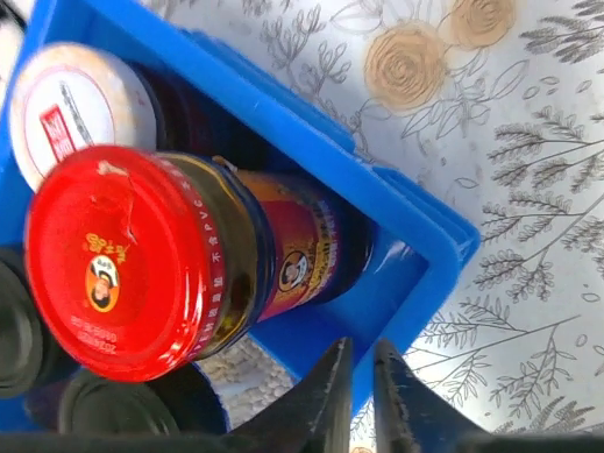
Width of the red-lidded jar at (183, 245) please. Use cm. Answer: 6.1 centimeters
What's the camera depth reading for the red-lidded jar at (183, 245) in cm? Answer: 12.8 centimeters
So how long's the red-lidded jar at (183, 245) in cm? Answer: 12.6 centimeters
Quick one: depth of the blue plastic divided tray at (426, 245) in cm? Answer: 17.0 centimeters
